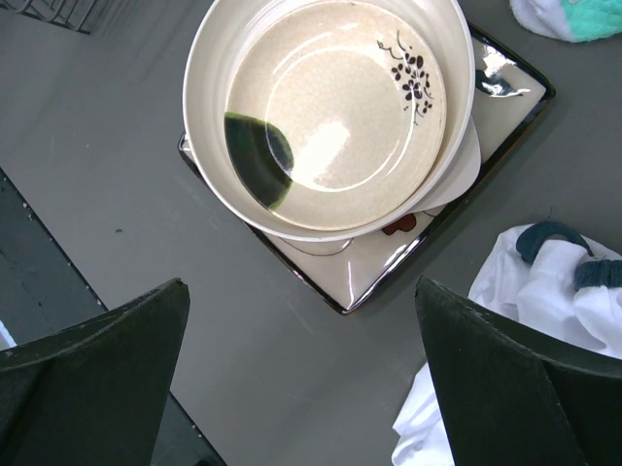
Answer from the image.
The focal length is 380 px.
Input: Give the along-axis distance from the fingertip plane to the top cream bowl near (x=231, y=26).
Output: 8.3 inches.
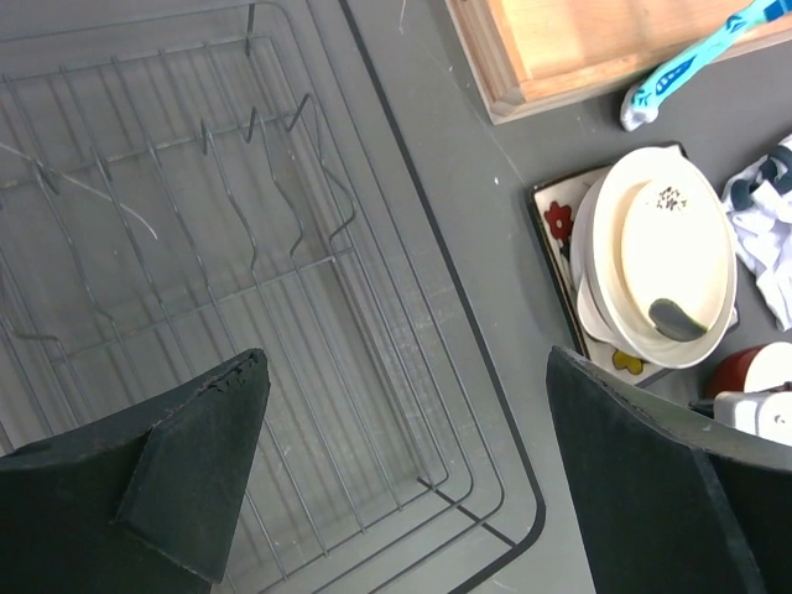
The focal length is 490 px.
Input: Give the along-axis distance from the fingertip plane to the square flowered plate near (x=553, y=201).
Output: 10.6 inches.
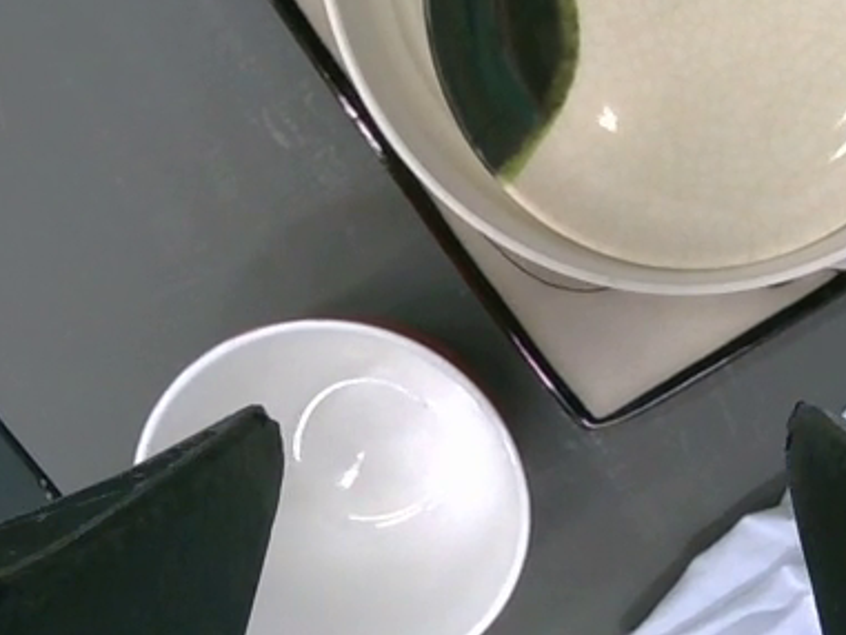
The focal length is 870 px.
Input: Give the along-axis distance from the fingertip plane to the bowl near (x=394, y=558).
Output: 1.8 inches.
